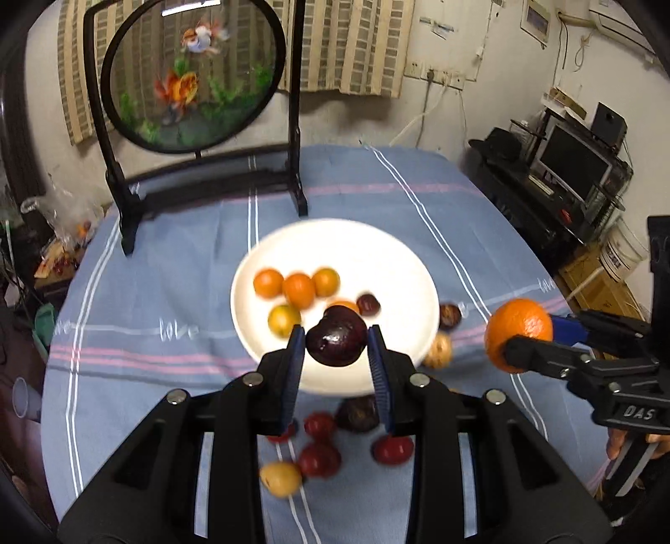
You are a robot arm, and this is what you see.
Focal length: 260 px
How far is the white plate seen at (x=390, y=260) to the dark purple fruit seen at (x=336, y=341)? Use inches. 10.6 inches
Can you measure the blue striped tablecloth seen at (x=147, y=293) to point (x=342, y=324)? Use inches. 13.2 inches
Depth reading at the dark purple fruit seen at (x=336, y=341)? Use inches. 4.5 inches
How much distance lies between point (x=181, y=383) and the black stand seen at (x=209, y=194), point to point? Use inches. 13.1 inches
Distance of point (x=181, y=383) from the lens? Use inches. 9.3 inches
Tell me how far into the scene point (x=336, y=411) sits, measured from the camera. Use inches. 9.5 inches
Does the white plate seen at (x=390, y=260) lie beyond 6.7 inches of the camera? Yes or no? yes
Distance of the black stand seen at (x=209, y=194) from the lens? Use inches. 16.8 inches
